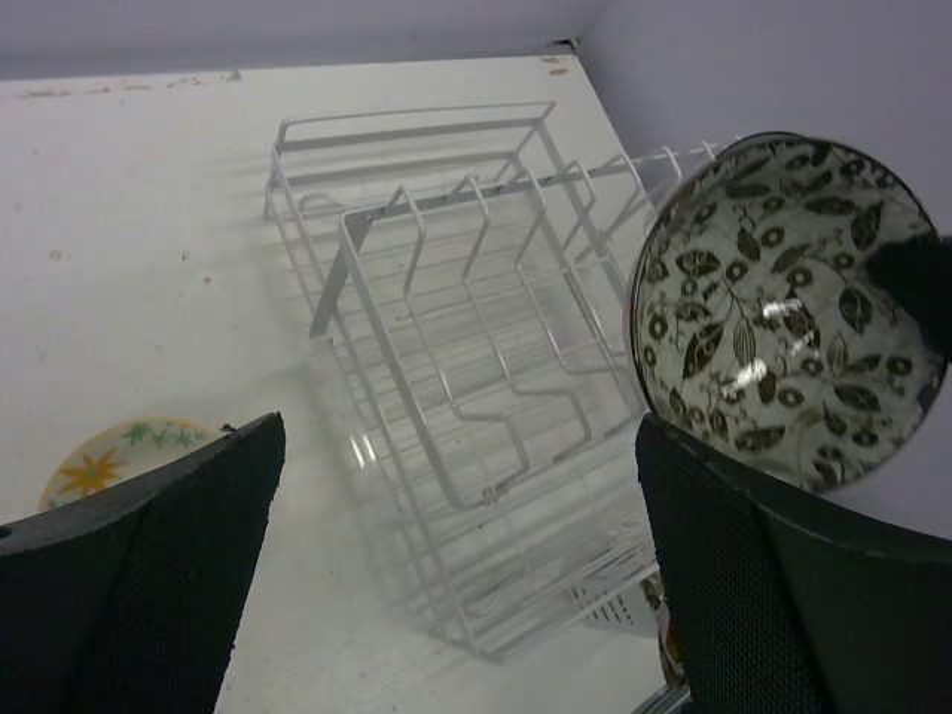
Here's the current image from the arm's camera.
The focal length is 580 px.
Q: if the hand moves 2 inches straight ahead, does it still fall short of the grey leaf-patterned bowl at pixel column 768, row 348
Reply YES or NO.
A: YES
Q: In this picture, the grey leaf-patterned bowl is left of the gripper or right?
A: Right
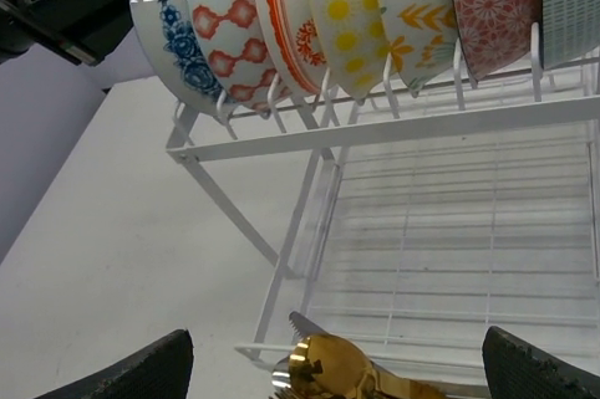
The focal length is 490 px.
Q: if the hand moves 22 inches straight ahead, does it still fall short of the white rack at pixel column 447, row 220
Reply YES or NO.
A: NO
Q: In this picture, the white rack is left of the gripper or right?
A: Right
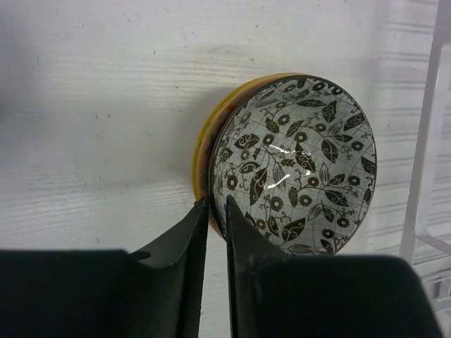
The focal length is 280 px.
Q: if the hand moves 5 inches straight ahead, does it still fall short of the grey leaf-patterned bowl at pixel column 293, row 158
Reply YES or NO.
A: NO
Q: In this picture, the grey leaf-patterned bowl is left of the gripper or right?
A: Right
